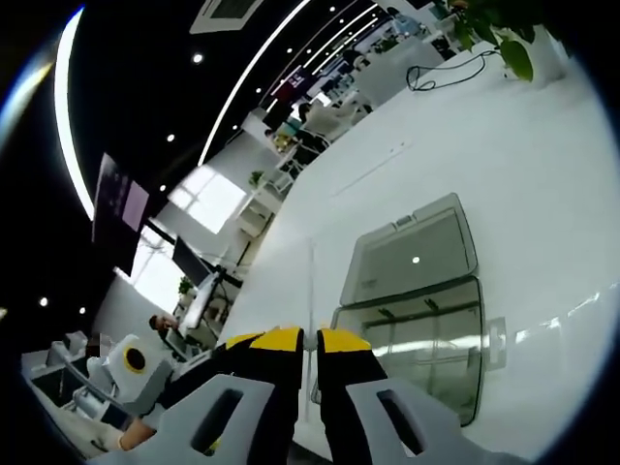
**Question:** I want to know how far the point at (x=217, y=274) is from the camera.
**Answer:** ~31.6 in.

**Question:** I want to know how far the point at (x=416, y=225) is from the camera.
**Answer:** ~9.2 in.

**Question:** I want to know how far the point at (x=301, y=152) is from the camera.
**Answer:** ~151.6 in.

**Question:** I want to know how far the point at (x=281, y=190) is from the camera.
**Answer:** ~144.2 in.

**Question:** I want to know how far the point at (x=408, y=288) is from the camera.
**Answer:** ~7.4 in.

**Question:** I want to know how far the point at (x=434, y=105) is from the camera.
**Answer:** ~15.7 in.

